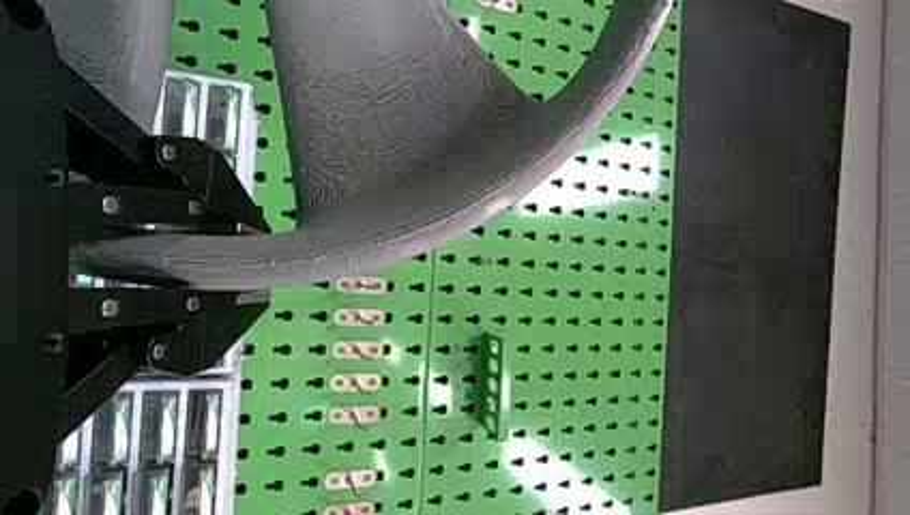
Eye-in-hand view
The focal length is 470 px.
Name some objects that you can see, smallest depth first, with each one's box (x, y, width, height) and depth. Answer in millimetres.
1. beige oval connector plate: [328, 406, 54, 19], 695 mm
2. beige oval connector plate: [333, 341, 55, 19], 695 mm
3. beige oval connector plate: [328, 373, 54, 20], 696 mm
4. beige oval connector plate: [333, 309, 53, 17], 697 mm
5. beige oval connector plate: [324, 470, 54, 21], 698 mm
6. green perforated board: [174, 0, 506, 515], 698 mm
7. beige oval connector plate: [335, 277, 53, 19], 714 mm
8. green terminal block: [476, 333, 35, 109], 733 mm
9. black flat panel: [661, 0, 189, 511], 1085 mm

